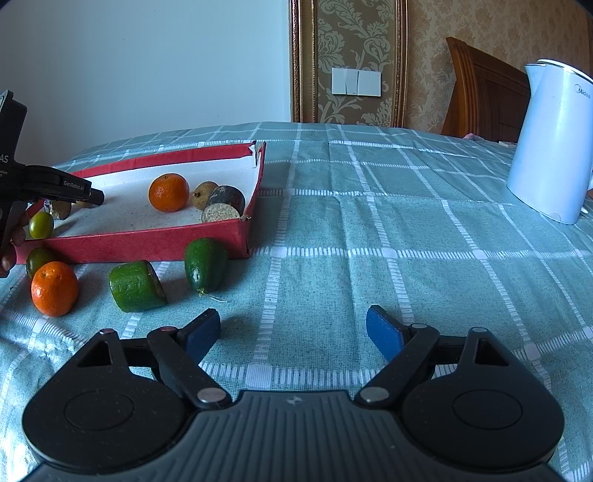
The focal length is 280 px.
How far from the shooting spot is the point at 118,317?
0.160m

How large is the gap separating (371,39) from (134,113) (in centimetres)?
82.0

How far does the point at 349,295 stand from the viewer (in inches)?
7.04

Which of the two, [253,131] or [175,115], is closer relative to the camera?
[253,131]

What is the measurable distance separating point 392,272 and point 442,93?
108.1cm

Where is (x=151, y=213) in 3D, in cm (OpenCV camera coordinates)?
(-15.4, -3.6, 27.3)

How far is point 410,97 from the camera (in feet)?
2.880

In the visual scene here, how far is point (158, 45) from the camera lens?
62.7 cm

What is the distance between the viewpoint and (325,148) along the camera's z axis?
43.5cm

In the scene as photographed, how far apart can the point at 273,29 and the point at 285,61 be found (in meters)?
0.124

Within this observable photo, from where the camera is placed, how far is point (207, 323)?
4.59 inches

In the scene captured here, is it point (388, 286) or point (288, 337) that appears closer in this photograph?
point (288, 337)

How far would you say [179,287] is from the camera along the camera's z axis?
186mm

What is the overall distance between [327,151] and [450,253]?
0.275m

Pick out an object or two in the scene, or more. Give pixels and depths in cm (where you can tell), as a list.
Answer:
- bench (371, 230): 24.0 cm
- dark stub (61, 210): 25.8 cm
- small green fruit (41, 224)
- white kettle (552, 145)

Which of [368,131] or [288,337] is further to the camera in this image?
[368,131]

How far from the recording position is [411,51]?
30.20 inches

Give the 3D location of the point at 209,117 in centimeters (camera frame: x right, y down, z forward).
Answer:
(-27.7, -42.6, 81.7)
